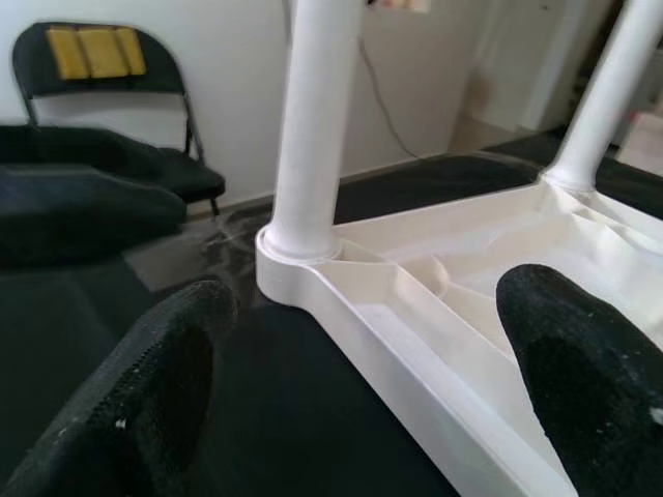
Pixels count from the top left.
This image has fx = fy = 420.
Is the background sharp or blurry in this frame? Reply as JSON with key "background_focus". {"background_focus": "blurry"}
Looking at this photo, would you say pixel <356, 315> is nearer to the camera than pixel <99, 62>? Yes.
Pixel <601, 396> from pixel <298, 192>, distance (mm)? Tell me briefly. My estimate is 226 millimetres.
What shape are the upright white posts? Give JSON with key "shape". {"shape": "cylindrical"}
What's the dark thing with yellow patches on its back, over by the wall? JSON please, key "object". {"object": "folding chair"}
Need to know how much deeper pixel <298, 192> is than pixel <613, 469>. Answer in mm. Tell me briefly. Something like 212 millimetres.
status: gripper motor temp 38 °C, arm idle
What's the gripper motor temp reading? The gripper motor temperature is 38 °C.
Give me the depth of pixel <199, 372>. Answer in mm. Tell me briefly. I'd say 81 millimetres.
